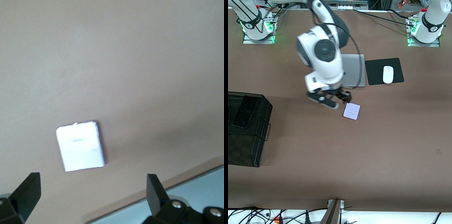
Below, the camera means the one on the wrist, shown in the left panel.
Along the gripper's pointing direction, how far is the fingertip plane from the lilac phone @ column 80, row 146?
Around 17.0 centimetres
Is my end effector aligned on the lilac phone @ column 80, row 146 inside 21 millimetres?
Nope
